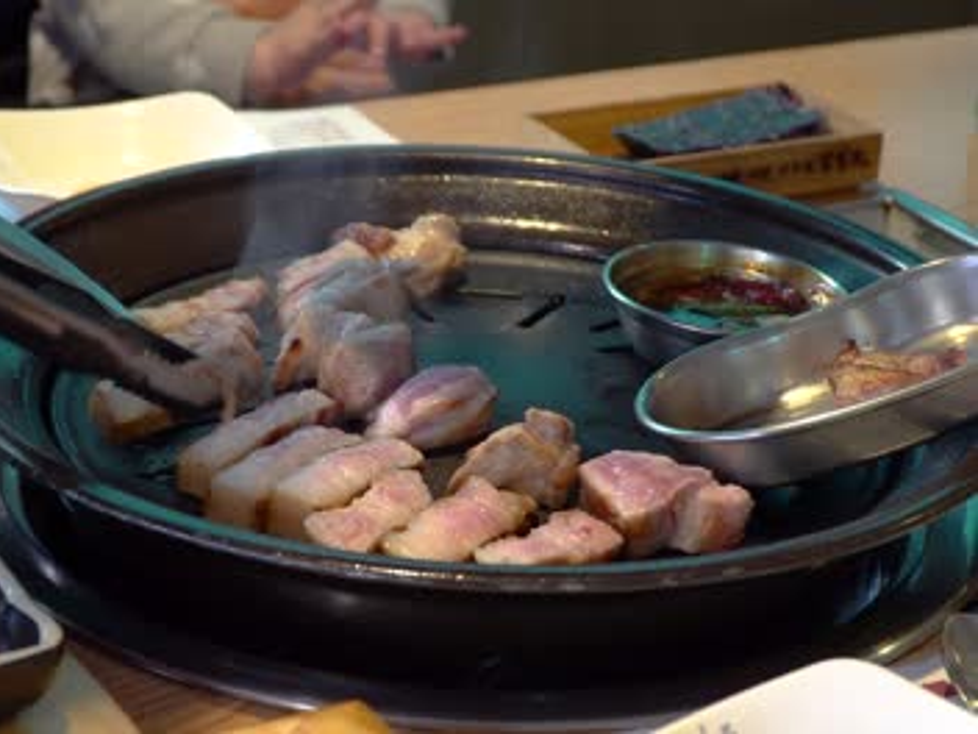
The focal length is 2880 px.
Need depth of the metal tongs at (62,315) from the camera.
92.6 centimetres
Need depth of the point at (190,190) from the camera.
114.6 centimetres
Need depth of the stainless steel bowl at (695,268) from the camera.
113.0 centimetres
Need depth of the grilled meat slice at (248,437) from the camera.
98.1 centimetres
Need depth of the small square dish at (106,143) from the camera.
133.0 centimetres
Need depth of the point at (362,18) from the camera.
164.4 centimetres
